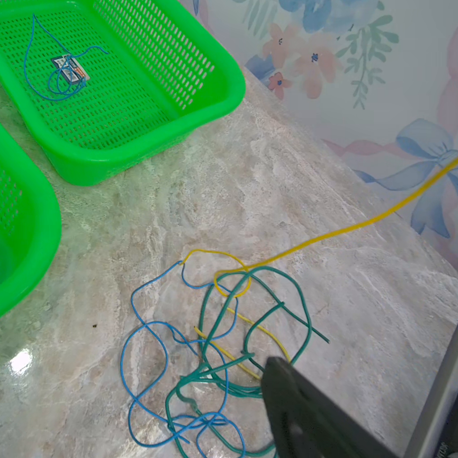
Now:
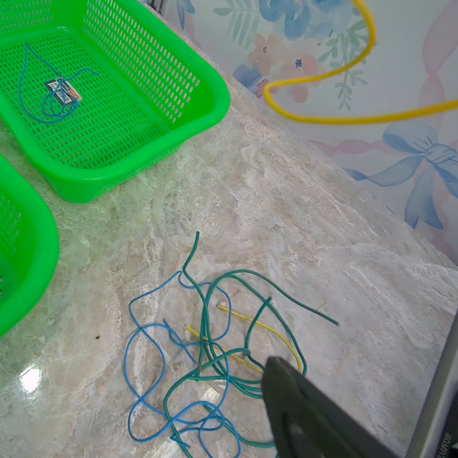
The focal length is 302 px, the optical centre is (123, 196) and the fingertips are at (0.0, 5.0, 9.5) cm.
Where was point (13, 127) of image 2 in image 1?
[17, 101]
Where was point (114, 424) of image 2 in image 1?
[107, 416]
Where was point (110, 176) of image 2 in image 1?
[116, 159]
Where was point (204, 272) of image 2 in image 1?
[207, 266]
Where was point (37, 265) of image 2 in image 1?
[36, 248]
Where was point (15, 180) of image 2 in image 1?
[17, 156]
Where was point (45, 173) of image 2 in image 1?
[48, 152]
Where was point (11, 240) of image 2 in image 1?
[9, 220]
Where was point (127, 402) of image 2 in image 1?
[123, 394]
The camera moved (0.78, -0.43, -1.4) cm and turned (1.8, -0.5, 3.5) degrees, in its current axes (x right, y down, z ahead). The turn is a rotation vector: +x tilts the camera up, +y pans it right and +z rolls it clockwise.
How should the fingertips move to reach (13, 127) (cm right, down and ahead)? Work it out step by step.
Match in image 1: (17, 101)
Lens distortion: small, but non-square pixels can throw off triangulation
Estimated depth ≈ 27.6 cm
Right of the camera ≈ -10.0 cm
Down from the camera ≈ -6.0 cm
From the fingertips = (right, down, depth) - fingertips = (-10.0, -6.0, 27.6) - (0.0, 5.0, 9.5) = (-10.0, -11.0, 18.1) cm
Is that point where the fingertips would close? no
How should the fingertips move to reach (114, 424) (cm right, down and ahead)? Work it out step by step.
Match in image 1: (107, 416)
Lens distortion: small
Without the rotation = (107, 416) rotated by (-1.8, 0.5, -3.5) degrees = (123, 431)
Disparity in x = 123 - 114 = 9 px, too small to triangulate
Estimated depth ≈ 25.6 cm
Right of the camera ≈ -0.8 cm
Down from the camera ≈ 18.1 cm
From the fingertips = (right, down, depth) - fingertips = (-0.8, 18.1, 25.6) - (0.0, 5.0, 9.5) = (-0.8, 13.1, 16.1) cm
Is that point where the fingertips would close? no
